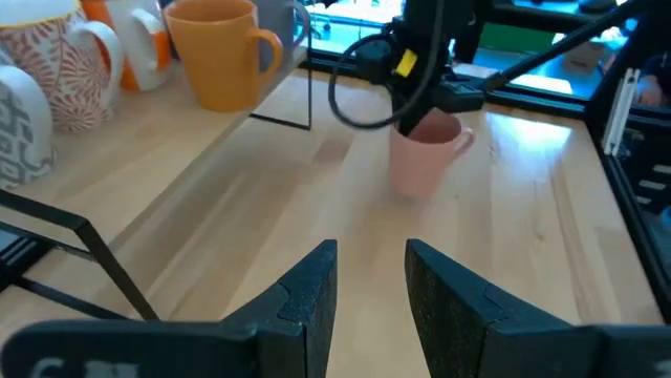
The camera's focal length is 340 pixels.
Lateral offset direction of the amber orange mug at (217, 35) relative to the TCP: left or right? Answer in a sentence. Aligning the TCP with the amber orange mug at (217, 35) requires a shift to the left.
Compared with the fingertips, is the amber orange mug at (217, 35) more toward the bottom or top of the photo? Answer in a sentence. The amber orange mug at (217, 35) is closer to the top edge than the fingertips.
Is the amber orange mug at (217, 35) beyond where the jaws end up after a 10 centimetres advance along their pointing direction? Yes
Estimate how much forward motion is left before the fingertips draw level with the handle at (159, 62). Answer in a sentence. Counting only the direction the gripper points, the handle at (159, 62) is ahead of the jaw tips by 11.7 inches.
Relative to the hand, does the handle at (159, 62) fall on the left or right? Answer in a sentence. From the hand's current position, the handle at (159, 62) is to the left.
